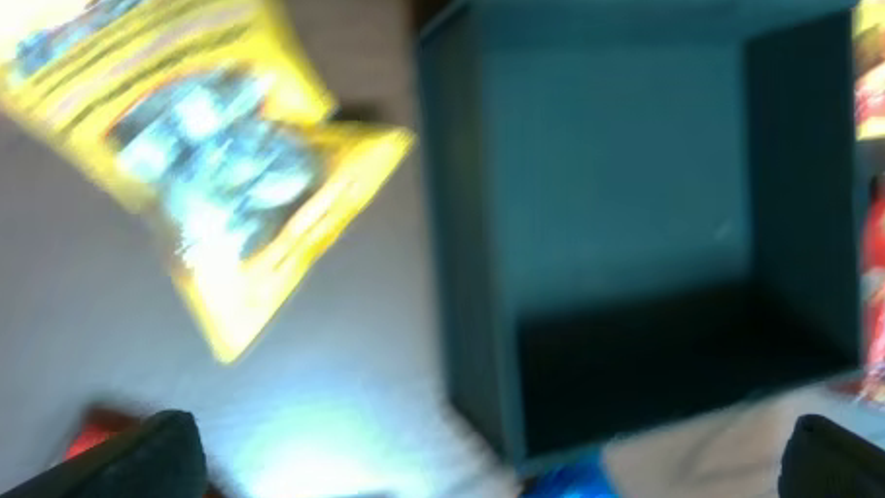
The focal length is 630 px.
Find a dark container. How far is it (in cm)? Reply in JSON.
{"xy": [635, 72], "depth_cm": 34.1}
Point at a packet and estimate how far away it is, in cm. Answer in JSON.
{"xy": [121, 37], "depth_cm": 23.4}
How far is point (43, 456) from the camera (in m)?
0.26
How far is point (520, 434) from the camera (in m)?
0.25
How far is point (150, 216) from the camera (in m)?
0.26
